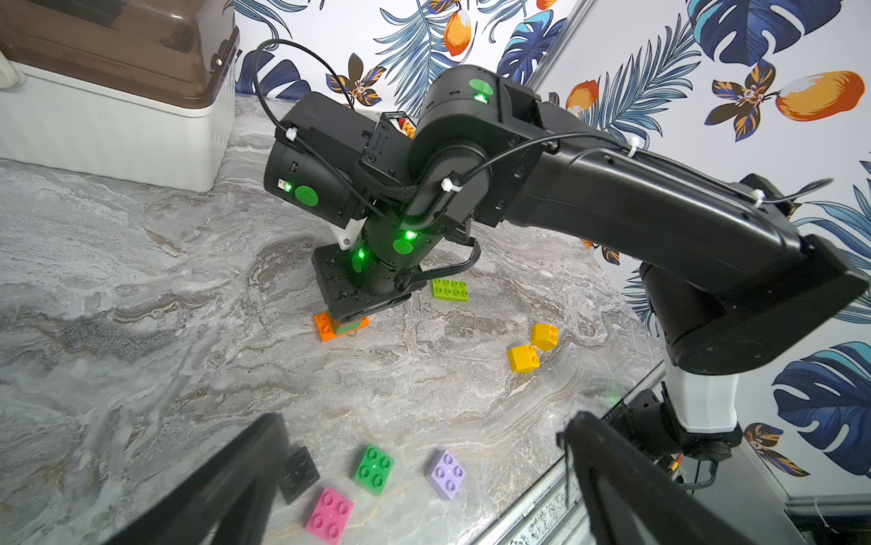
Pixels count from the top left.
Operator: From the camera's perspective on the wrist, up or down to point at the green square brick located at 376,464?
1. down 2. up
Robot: 1
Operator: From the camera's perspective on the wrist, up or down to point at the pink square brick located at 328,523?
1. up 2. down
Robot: 2
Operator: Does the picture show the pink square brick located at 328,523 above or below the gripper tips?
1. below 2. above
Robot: 1
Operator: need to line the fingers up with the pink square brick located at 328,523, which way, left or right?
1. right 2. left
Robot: 2
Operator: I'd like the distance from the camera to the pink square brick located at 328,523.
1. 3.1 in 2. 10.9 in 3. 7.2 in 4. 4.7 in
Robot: 2
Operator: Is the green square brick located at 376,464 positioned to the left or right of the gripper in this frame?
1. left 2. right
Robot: 1
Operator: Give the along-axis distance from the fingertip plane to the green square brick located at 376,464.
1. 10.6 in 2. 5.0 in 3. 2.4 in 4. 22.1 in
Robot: 2
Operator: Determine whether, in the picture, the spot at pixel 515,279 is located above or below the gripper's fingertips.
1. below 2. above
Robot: 2
